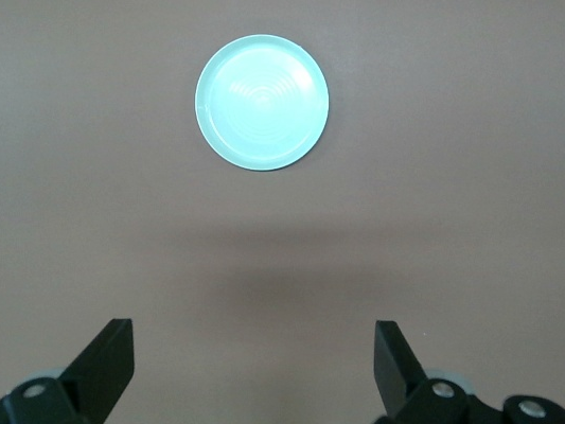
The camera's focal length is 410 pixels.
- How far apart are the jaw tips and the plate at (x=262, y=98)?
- Measured at the fingertips, my distance to the plate at (x=262, y=98) is 45 cm.
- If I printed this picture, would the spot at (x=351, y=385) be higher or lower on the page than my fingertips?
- The spot at (x=351, y=385) is lower in the picture.
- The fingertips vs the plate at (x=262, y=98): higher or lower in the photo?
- In the photo, the fingertips appear lower than the plate at (x=262, y=98).
